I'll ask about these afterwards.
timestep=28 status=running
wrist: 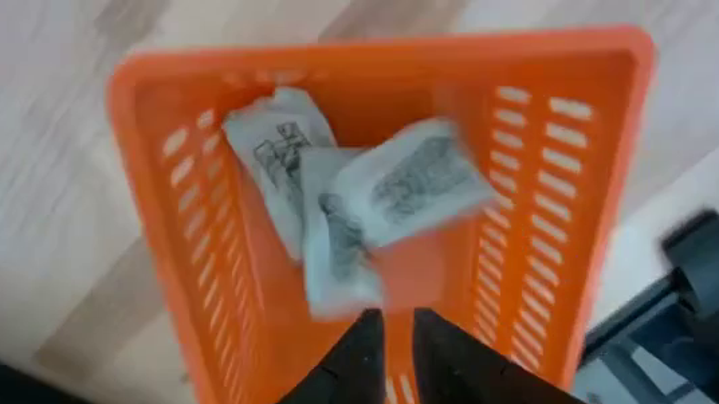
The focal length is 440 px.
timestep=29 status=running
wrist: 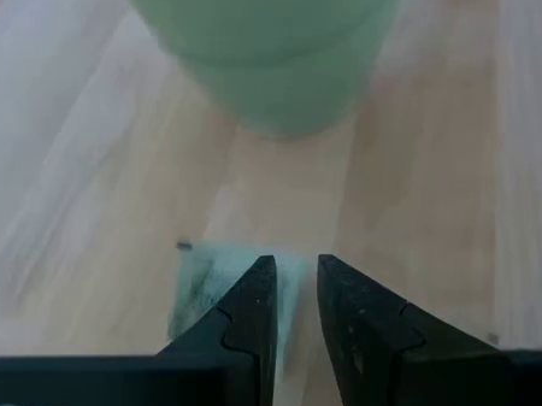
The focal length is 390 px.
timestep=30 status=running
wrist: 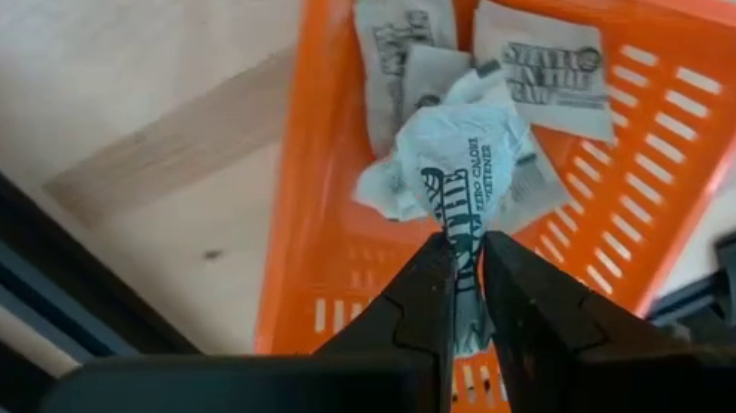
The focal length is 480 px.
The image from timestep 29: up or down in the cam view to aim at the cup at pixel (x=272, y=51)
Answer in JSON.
{"answer": "up"}
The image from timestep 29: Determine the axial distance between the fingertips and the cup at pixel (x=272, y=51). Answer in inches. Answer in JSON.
{"answer_in": 0.6}
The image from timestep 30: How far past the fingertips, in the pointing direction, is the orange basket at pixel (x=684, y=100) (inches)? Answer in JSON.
{"answer_in": 1.4}
